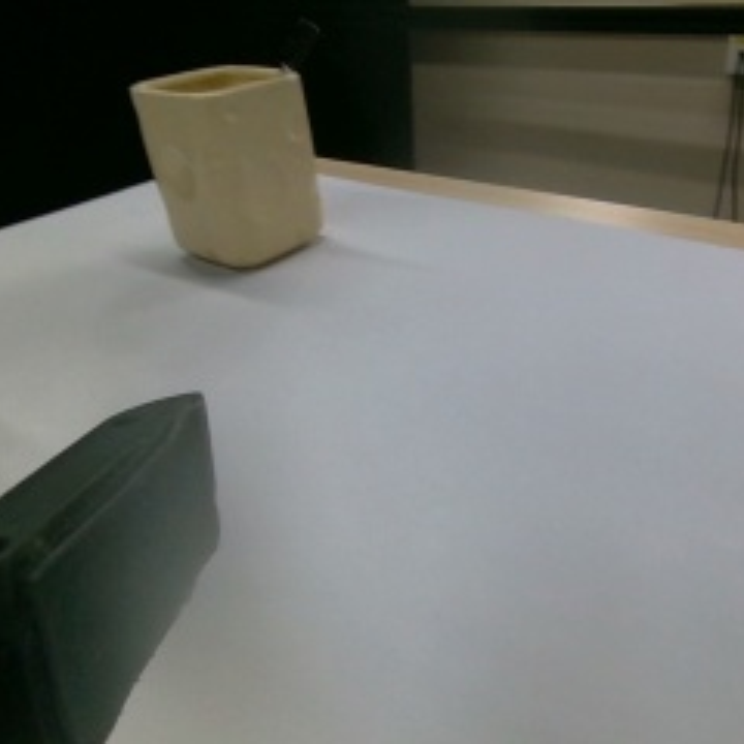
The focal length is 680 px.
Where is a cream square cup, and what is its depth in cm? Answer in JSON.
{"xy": [224, 116], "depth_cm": 37.8}
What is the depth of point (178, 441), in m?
0.080
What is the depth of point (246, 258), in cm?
42.3
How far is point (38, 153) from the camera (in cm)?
78.6
